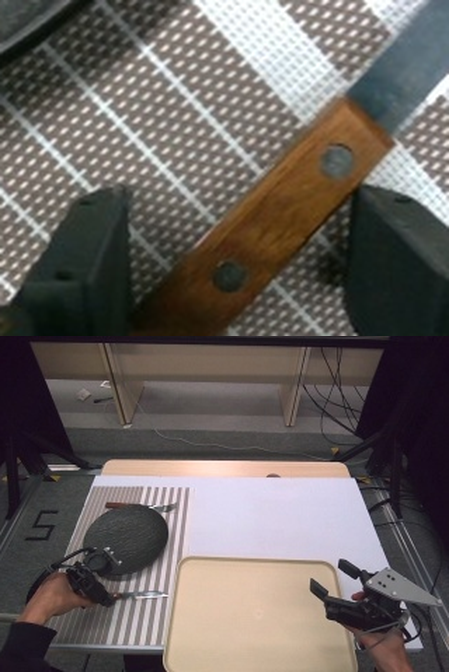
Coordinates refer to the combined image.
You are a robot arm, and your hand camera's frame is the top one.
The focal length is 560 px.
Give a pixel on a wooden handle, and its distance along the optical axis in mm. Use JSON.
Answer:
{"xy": [258, 239], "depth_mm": 103}

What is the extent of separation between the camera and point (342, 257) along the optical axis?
0.401 ft

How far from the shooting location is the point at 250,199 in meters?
0.104

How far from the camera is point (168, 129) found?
0.367ft

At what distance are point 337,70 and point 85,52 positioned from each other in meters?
0.050

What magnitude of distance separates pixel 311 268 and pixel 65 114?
6.2 centimetres

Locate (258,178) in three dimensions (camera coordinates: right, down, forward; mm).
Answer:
(7, 2, 114)

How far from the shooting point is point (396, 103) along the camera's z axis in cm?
11.1

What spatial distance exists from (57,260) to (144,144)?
0.144 ft

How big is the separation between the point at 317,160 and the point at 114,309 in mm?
44

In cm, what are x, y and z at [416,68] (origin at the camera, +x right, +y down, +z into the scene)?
(3.7, -1.9, 11.0)

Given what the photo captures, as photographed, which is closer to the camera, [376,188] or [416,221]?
[416,221]

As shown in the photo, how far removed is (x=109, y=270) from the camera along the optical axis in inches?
3.02

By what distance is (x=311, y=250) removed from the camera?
12.2 centimetres

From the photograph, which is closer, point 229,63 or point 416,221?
point 416,221

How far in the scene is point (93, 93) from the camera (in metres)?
0.110

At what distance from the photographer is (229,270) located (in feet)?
0.340
